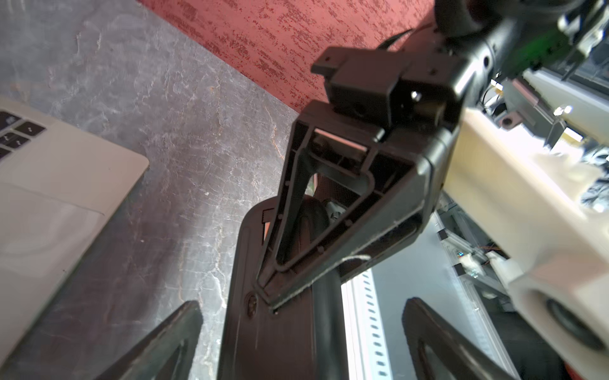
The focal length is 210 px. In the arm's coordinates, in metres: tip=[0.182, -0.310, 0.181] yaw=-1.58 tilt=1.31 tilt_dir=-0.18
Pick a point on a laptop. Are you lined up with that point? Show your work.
Laptop: at (68, 176)
Where the gripper would land if it went straight down: (201, 365)
Error right in the image ≈ -0.176 m
Error up in the image ≈ 0.128 m
Image right, in the arm's axes = (cos(yaw), sin(yaw)) = (cos(-1.58), sin(-1.58)) = (-0.009, -1.000)
Image up, in the arm's axes = (-sin(yaw), cos(yaw)) = (1.000, -0.009)
Move = error right × image right + error up × image up = -0.176 × (-0.009, -1.000) + 0.128 × (1.000, -0.009) = (0.130, 0.175) m
Target = tip + move = (0.182, -0.310) + (0.130, 0.175) = (0.312, -0.135) m
Length of the move = √(0.130² + 0.175²) = 0.218 m
Lined up (within 0.02 m)? 0.218 ≥ 0.02, so no
